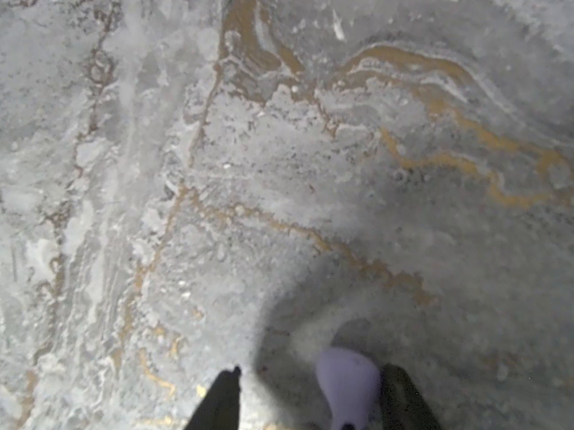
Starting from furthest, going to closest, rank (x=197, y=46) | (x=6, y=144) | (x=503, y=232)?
1. (x=6, y=144)
2. (x=197, y=46)
3. (x=503, y=232)

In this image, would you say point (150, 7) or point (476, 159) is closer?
point (476, 159)

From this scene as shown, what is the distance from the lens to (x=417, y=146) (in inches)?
3.77

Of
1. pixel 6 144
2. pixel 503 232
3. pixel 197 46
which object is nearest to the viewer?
pixel 503 232

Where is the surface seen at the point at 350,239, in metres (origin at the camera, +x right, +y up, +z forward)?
(0.017, -0.006, 0.102)

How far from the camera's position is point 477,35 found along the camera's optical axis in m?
0.09

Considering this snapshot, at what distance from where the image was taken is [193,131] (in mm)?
113

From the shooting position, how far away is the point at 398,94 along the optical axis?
0.10m

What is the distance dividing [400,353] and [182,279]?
0.208 ft

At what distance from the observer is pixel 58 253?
0.421ft

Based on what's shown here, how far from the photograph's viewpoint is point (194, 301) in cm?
11.6

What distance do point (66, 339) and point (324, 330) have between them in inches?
3.22

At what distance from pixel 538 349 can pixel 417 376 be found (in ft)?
0.10

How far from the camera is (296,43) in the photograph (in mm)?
103

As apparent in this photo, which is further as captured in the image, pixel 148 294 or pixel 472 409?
pixel 148 294

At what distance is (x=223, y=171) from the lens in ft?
0.36

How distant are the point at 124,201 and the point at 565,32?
127 mm

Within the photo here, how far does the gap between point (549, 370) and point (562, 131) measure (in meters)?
0.05

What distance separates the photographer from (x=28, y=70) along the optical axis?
0.422ft

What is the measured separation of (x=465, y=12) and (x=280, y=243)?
7.4 cm

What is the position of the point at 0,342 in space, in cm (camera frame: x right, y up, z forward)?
(-9.3, -3.8, 13.6)

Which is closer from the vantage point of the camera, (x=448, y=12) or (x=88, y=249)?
(x=448, y=12)

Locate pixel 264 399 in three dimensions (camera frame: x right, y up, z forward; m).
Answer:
(-0.006, -0.046, 0.111)
